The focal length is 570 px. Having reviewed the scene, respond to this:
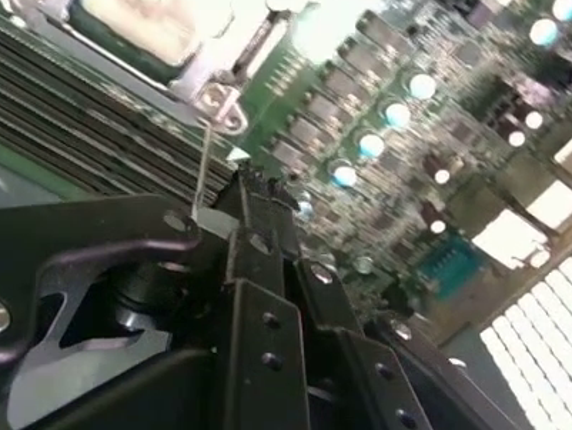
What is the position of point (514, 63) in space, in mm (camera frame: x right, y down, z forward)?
(79, -53, 211)

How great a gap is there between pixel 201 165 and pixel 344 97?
0.06 meters

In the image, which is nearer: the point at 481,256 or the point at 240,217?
the point at 240,217

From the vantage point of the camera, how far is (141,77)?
192 millimetres

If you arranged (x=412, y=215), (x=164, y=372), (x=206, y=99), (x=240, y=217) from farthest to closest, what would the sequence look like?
(x=412, y=215)
(x=206, y=99)
(x=240, y=217)
(x=164, y=372)

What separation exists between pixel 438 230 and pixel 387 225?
20mm

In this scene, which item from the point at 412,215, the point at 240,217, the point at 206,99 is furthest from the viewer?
the point at 412,215

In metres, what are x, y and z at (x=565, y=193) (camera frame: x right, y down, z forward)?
(0.095, -0.007, 0.207)

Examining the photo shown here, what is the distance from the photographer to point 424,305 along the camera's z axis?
250mm

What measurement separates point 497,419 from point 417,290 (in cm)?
15.1

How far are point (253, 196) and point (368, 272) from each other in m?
0.11

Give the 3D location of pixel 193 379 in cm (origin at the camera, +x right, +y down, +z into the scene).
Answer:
(-1.3, 2.4, 8.0)

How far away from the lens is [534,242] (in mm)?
213

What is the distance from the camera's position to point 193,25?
18.3 cm

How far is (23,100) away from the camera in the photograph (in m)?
0.19

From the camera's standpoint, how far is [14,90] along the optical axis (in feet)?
0.62

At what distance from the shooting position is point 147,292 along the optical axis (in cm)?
10.4

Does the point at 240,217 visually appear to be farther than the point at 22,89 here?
No

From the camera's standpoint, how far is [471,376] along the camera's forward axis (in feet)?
0.70

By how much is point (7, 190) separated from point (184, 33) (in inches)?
3.44

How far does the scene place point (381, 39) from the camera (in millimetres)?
195

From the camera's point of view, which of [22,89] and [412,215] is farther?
[412,215]

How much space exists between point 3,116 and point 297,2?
11.0cm
